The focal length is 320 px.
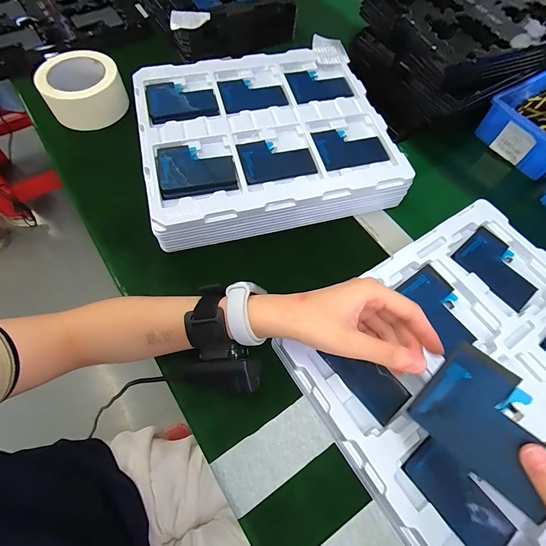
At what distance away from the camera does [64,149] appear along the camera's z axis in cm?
48.2

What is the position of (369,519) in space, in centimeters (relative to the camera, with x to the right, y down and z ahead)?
(8.7, 22.1, 28.8)

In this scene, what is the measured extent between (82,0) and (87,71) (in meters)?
0.240

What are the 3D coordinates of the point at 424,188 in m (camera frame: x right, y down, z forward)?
(0.272, -0.152, 0.578)

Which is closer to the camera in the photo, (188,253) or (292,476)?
(292,476)

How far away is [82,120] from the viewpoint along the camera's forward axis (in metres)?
0.475

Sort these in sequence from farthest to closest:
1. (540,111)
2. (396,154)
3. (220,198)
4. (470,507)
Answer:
1. (540,111)
2. (396,154)
3. (220,198)
4. (470,507)

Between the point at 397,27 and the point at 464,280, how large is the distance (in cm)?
41.1

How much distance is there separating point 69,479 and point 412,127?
0.654 meters

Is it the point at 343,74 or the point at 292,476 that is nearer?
the point at 292,476

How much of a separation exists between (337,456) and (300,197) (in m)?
0.279

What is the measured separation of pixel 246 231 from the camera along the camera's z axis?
0.407m

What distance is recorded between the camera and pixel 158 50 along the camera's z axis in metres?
0.599

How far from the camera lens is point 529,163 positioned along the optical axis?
480 mm

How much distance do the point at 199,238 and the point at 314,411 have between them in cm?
23.6

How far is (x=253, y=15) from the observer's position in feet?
1.836

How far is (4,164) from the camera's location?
54.47 inches

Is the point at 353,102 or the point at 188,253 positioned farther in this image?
the point at 353,102

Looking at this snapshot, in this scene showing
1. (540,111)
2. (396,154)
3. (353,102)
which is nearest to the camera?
(396,154)

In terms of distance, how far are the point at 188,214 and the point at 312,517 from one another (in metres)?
0.326

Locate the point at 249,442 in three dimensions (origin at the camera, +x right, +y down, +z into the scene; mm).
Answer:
(-22, 164, 312)

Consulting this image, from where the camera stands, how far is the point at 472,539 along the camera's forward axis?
0.260 m

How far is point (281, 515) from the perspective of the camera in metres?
0.290
